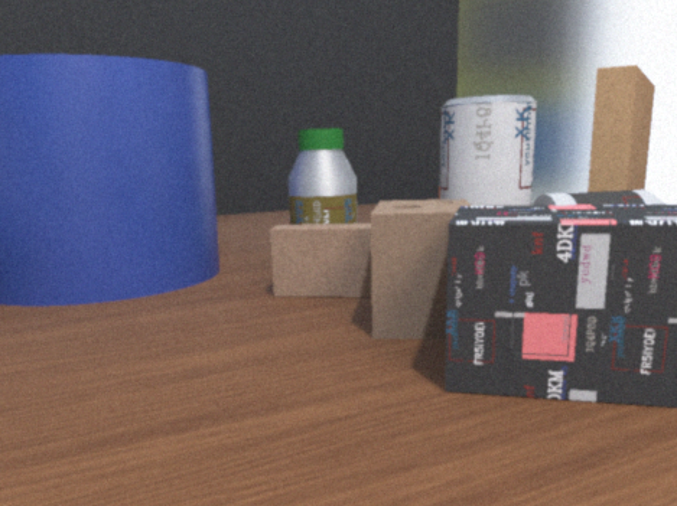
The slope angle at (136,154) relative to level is 89 degrees.
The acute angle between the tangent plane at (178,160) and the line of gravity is 1 degree.
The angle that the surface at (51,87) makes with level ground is 90 degrees.
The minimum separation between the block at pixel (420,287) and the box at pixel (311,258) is 0.015 meters.
